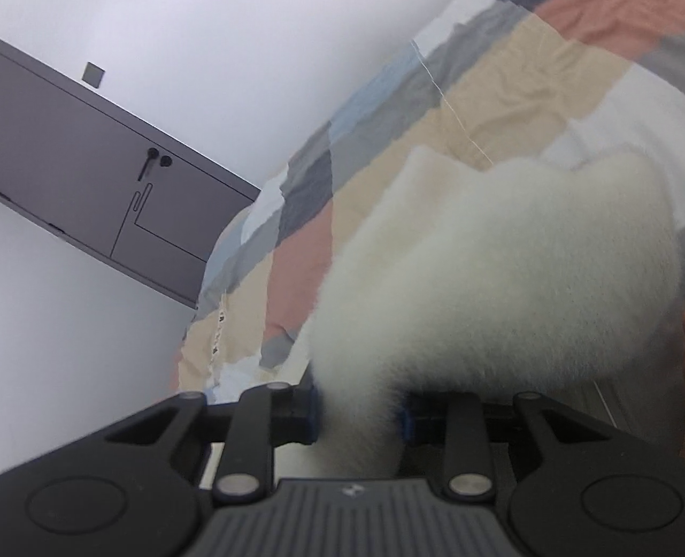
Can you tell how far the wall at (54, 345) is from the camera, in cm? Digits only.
151.1
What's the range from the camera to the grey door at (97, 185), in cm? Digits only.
153.3
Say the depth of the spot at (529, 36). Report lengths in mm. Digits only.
390
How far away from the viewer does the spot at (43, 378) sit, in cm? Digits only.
140.6
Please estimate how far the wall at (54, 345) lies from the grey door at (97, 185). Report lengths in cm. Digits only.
78.9
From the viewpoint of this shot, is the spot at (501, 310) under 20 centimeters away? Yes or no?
Yes.
